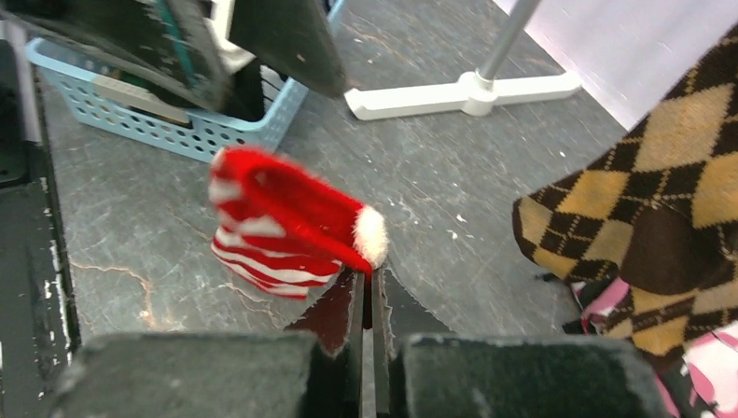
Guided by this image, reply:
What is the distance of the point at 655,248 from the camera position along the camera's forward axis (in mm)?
216

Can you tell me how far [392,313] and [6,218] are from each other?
15.35 inches

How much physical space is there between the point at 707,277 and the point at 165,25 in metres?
0.267

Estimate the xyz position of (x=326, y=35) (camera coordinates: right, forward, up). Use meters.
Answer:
(-0.020, 0.186, 0.080)

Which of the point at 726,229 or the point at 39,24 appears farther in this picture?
the point at 726,229

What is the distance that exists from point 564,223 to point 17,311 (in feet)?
1.303

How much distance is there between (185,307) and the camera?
324 mm

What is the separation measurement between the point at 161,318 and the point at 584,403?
1.130ft

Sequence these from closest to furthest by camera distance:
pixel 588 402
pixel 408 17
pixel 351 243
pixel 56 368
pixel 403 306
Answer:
pixel 588 402
pixel 403 306
pixel 351 243
pixel 56 368
pixel 408 17

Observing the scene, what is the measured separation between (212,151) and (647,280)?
0.360 metres

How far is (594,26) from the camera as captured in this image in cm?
62.6

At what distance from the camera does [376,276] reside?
11.5cm

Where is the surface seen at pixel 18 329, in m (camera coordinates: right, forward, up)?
(-0.252, 0.290, -0.087)

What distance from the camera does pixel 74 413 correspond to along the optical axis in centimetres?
3.0

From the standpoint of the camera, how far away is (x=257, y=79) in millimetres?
383

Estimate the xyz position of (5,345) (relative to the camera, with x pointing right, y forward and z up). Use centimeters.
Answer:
(-25.5, 28.3, -9.6)

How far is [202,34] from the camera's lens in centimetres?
12.9

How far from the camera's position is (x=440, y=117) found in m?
0.522

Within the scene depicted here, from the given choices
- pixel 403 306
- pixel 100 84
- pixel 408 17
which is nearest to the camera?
pixel 403 306

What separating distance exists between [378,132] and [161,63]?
352 mm

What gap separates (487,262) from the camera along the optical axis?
408 mm

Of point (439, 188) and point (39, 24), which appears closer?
point (39, 24)

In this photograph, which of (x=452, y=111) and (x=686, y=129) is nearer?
(x=686, y=129)
